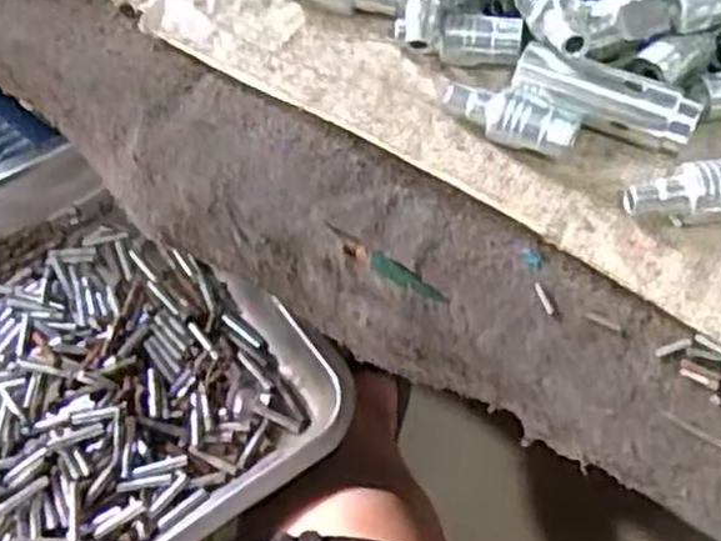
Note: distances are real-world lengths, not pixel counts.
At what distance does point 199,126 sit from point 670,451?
0.708ft

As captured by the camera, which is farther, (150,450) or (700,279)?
(150,450)

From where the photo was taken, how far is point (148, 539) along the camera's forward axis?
16.98 inches

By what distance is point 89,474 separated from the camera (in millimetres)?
444

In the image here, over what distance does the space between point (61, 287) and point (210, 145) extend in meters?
0.21

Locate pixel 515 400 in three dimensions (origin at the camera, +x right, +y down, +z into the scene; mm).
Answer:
(57, 48, 322)

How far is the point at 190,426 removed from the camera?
0.46 meters

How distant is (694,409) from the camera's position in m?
0.29

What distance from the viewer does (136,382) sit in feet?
1.54

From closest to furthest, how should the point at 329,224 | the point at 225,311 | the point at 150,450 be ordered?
the point at 329,224 → the point at 150,450 → the point at 225,311

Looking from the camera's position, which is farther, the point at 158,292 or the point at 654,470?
the point at 158,292

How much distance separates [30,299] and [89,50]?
7.44 inches

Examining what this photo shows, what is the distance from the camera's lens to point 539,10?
33.9 centimetres

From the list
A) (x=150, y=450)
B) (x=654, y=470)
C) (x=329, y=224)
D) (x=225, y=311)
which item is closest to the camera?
(x=654, y=470)

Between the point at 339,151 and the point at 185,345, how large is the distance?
19.5 centimetres

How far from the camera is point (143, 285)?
0.51 m

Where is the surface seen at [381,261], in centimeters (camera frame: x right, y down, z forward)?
(0.8, -0.3, 32.4)

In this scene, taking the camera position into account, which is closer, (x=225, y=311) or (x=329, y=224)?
(x=329, y=224)

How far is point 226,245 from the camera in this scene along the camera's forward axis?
35.7 cm

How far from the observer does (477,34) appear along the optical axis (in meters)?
0.35

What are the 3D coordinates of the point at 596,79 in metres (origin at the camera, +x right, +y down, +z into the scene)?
(0.091, -0.074, 0.335)

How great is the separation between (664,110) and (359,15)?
13.6cm

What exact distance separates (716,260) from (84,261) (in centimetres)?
35.7
